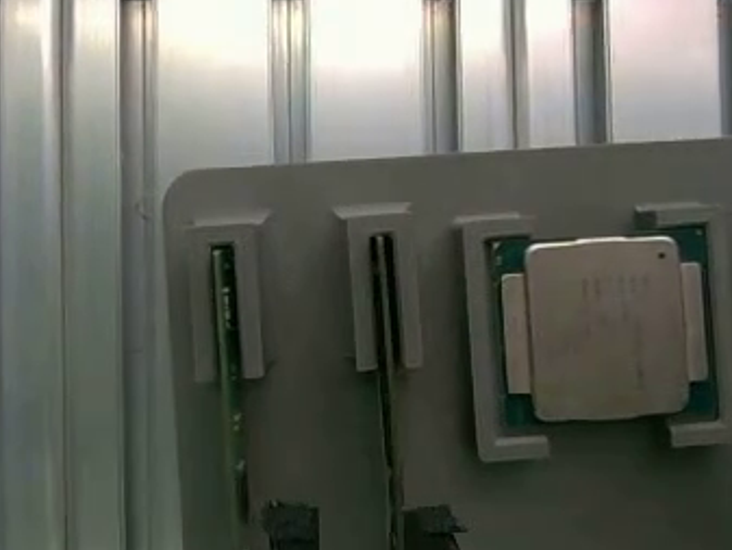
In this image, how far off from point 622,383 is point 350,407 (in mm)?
65

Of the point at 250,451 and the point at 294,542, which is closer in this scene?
the point at 294,542

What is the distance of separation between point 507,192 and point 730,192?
0.193 ft

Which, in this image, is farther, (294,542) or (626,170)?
(626,170)

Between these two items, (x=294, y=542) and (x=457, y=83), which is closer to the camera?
(x=294, y=542)

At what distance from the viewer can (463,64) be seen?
0.225 m

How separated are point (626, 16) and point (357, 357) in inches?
4.64

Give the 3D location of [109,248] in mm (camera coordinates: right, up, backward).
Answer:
(-67, 7, -219)

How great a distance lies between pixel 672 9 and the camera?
8.99 inches

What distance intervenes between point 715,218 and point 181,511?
152mm

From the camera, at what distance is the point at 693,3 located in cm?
22.9

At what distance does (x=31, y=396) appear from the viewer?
0.719 ft

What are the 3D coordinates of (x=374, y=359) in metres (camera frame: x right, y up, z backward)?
(0.002, -0.019, -0.194)

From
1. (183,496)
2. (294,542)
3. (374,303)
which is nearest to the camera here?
(294,542)

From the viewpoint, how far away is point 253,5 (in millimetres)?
219

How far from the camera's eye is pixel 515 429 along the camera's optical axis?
0.690ft

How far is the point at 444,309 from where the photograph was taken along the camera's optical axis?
21.6cm

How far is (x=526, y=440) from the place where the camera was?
0.210 meters

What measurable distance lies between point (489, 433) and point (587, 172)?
70mm

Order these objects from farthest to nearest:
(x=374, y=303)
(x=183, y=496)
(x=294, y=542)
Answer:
(x=183, y=496) > (x=374, y=303) > (x=294, y=542)

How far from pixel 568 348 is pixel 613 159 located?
5.2 cm

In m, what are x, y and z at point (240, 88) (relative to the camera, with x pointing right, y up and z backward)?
(-0.033, 0.049, -0.219)

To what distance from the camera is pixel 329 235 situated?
0.215m
